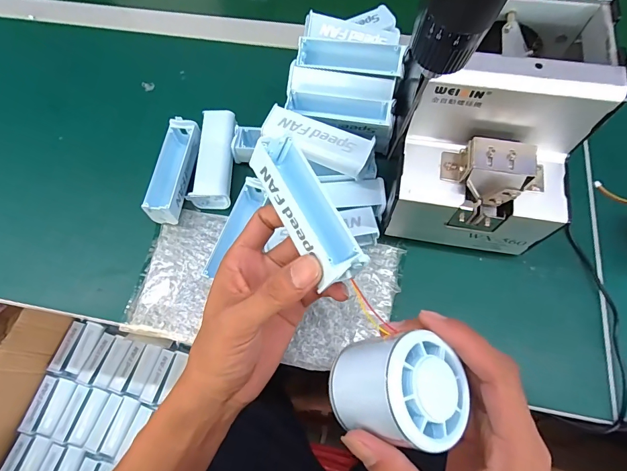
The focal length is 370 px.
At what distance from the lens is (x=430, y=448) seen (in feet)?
0.596

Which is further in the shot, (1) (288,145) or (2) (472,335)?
(1) (288,145)

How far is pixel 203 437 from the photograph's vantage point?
26.5cm

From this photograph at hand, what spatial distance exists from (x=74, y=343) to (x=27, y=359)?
85 millimetres

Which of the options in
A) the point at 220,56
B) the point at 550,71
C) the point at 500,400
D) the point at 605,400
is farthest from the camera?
the point at 220,56

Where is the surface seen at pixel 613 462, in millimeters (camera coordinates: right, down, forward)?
(514, 390, 652)

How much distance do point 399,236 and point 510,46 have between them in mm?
167

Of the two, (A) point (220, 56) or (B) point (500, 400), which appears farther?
(A) point (220, 56)

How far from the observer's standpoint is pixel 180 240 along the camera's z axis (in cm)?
35.5

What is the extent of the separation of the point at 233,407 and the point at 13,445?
71.0cm

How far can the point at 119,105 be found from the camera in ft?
2.157

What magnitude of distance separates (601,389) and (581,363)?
2.2cm

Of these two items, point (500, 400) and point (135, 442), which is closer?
point (500, 400)

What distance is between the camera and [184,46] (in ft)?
1.930

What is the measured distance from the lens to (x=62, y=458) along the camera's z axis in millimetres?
668

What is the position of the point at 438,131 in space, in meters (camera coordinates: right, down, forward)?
(0.100, -0.083, 0.302)

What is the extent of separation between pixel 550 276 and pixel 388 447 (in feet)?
0.772

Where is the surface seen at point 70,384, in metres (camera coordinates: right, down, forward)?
(-0.479, 0.294, 0.727)

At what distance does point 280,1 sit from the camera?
0.604m

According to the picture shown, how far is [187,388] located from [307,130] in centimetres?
23.1

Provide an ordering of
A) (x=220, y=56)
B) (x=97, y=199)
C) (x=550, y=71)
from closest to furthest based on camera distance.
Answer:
1. (x=550, y=71)
2. (x=220, y=56)
3. (x=97, y=199)

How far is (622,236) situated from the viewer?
0.351 m

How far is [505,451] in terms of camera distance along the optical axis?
18.9 cm
